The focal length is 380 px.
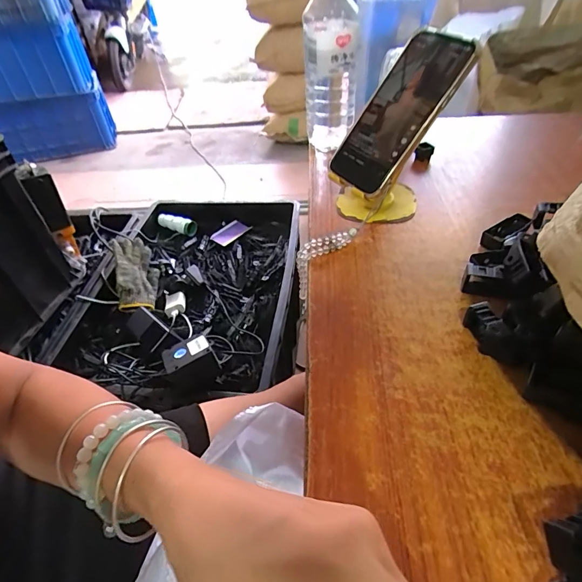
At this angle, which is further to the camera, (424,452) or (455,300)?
(455,300)

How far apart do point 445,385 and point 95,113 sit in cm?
230.2

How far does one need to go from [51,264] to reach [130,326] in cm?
19.8

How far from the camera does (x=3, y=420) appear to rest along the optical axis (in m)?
0.252

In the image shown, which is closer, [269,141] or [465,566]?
[465,566]

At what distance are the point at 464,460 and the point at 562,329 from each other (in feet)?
0.373

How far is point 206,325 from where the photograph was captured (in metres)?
0.796

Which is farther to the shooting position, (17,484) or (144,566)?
(17,484)

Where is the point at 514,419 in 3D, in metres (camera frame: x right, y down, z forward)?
(0.151, 0.087, 0.261)

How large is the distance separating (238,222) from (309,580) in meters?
0.966

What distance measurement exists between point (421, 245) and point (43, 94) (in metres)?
2.245

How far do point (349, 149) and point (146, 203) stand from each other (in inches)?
58.41

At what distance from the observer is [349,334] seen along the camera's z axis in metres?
0.323

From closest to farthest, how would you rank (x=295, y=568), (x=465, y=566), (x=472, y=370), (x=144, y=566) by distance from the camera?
(x=295, y=568) → (x=465, y=566) → (x=144, y=566) → (x=472, y=370)

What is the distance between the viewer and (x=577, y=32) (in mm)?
812

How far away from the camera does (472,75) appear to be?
70.1 centimetres

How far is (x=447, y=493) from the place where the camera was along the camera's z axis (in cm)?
23.0

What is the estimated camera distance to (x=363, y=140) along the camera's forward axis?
1.358ft

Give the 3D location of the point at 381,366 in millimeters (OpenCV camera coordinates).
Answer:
(70, 58, 297)

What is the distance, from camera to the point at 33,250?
0.722 m

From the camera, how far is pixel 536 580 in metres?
0.198

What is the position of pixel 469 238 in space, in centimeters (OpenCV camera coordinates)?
(18.3, -5.3, 39.4)

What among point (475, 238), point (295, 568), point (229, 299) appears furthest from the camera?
point (229, 299)
